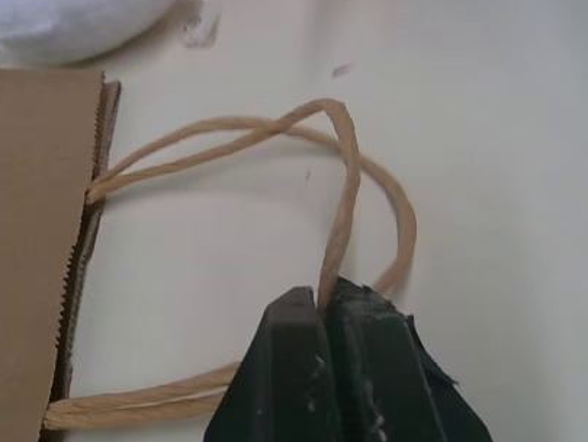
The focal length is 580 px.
The distance from the camera to the surface at <82, 167> is 174 millimeters.
The distance from the camera to the surface at <256, 228> is 148 millimeters.
The distance from the camera to the surface at <93, 375> is 131 millimeters.
The distance from the camera to the surface at <240, 185> is 160 millimeters.
The distance from the camera to the surface at <153, 240> is 156 millimeters.
The distance from the camera to the surface at <166, 10> is 228 millimeters.
In camera coordinates, the surface at <527, 402> has a depth of 106 millimeters.
The Euclidean distance from the surface at <527, 402> to the surface at <166, 10> measures 192 millimeters.
